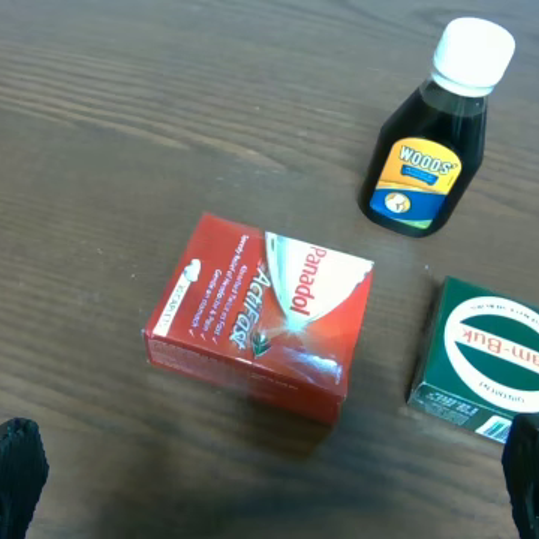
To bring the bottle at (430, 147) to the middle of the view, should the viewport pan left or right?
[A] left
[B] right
[B] right
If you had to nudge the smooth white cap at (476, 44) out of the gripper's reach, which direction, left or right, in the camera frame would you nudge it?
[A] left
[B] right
[B] right
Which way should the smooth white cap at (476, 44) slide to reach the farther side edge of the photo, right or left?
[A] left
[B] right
[A] left
